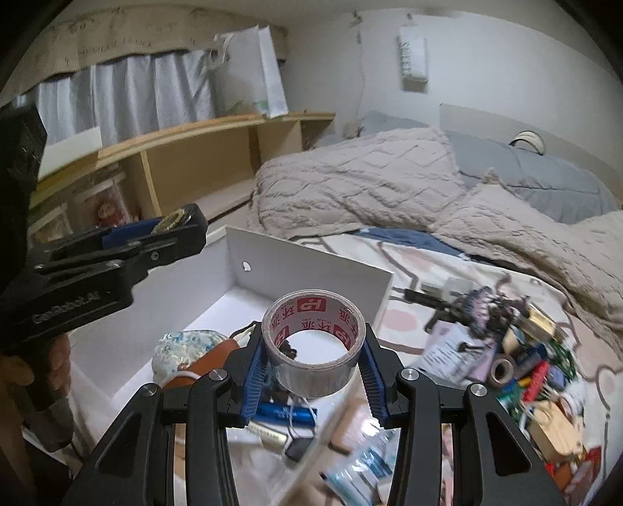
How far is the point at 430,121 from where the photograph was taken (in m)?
0.89

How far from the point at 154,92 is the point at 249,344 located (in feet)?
3.30

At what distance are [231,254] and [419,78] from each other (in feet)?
3.52

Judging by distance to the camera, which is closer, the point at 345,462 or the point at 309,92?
the point at 345,462

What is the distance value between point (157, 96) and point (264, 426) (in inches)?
40.76

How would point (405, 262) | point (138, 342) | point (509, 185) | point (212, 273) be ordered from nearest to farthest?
point (138, 342) → point (212, 273) → point (405, 262) → point (509, 185)

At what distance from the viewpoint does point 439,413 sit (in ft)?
0.18

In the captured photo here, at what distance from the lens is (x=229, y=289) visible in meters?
0.40

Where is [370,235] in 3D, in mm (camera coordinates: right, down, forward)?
(136, -78, 558)

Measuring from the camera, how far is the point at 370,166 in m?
0.63

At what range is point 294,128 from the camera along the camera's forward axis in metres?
0.91

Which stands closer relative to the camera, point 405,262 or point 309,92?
point 405,262

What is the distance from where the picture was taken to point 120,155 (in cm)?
36.7

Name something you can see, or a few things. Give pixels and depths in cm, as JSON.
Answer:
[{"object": "white box", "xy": [312, 269], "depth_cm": 31.1}, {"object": "tape roll", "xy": [314, 343], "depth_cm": 31.6}, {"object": "floral pouch", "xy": [183, 346], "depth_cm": 25.3}]

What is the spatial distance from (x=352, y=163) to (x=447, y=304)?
48.6cm

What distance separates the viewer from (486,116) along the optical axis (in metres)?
0.71

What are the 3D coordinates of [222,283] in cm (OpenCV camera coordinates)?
(-15.1, 2.5, 38.1)

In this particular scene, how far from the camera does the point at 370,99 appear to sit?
3.182ft
